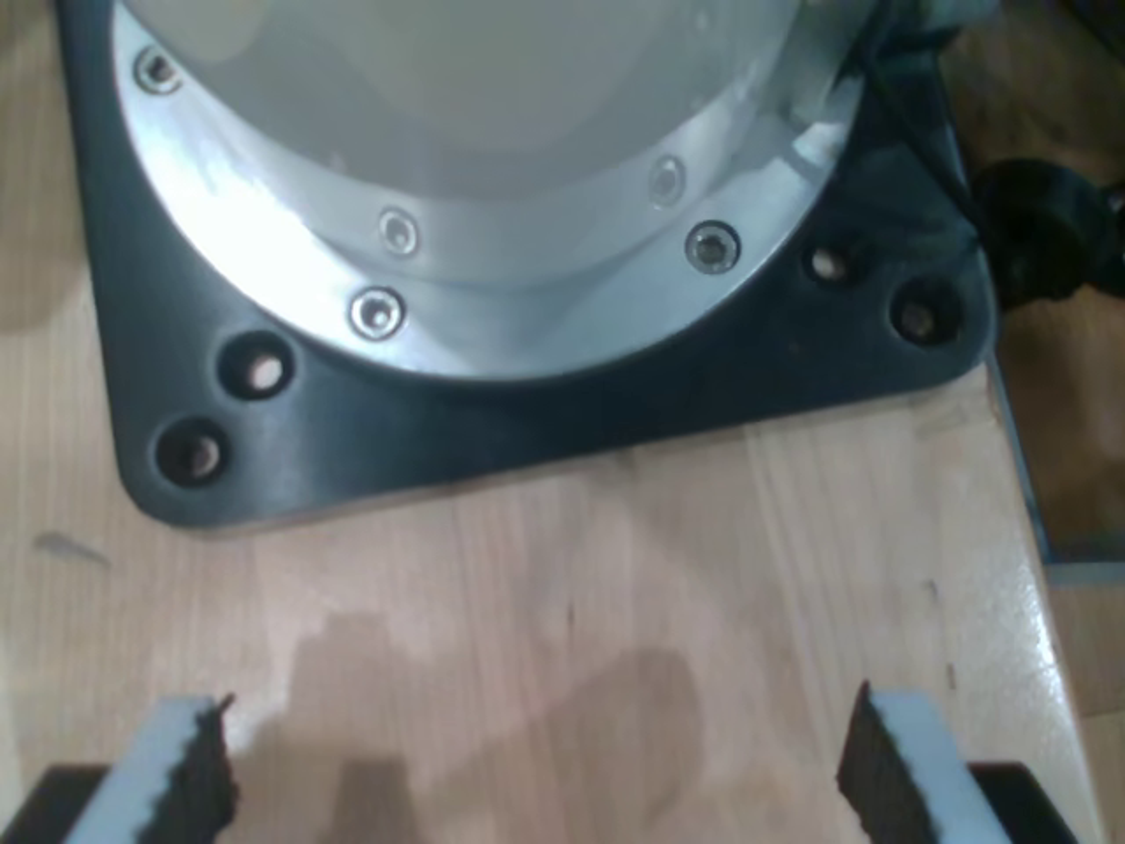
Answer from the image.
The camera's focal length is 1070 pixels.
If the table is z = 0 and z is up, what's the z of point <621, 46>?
72 mm
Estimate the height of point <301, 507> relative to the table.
0 mm
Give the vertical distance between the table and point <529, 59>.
74 mm
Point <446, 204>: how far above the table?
43 mm
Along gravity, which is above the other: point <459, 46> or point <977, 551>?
point <459, 46>
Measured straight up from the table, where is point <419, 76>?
73 mm
